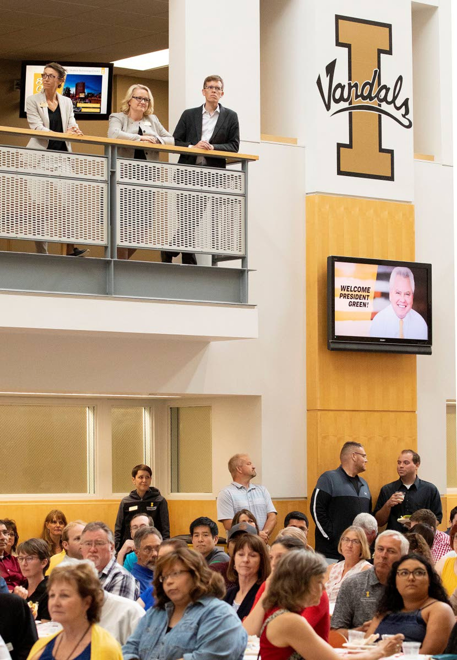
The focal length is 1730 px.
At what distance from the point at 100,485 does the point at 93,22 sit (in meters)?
5.66

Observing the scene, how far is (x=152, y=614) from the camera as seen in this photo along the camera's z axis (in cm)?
894

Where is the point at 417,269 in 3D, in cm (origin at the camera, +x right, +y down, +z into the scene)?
(213, -69, 1947)

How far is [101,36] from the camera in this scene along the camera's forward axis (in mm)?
21708

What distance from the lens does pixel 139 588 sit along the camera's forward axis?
39.5 ft

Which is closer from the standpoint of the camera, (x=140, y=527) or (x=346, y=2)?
(x=140, y=527)

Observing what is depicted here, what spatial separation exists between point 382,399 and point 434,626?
9463 mm

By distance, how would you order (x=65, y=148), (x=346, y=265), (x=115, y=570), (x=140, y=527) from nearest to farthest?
(x=115, y=570) < (x=140, y=527) < (x=65, y=148) < (x=346, y=265)

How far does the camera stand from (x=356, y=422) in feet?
61.8

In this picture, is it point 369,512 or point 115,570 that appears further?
point 369,512

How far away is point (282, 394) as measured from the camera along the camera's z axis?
18537 millimetres

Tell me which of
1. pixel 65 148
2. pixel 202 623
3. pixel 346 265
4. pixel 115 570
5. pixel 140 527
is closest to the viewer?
pixel 202 623

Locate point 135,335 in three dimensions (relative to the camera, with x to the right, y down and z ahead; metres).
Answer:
(-0.89, 0.05, 16.58)

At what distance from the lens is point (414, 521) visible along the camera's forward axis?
1512 cm

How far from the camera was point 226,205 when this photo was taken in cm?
1646

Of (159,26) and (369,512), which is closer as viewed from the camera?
(369,512)

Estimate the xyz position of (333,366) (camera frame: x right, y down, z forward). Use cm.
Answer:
(114, 39, 1875)

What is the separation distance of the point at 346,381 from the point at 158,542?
683cm

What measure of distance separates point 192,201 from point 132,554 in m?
3.74

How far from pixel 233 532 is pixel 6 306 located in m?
3.02

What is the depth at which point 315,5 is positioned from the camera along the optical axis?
748 inches

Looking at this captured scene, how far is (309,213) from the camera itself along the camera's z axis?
18905mm

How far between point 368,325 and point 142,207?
156 inches
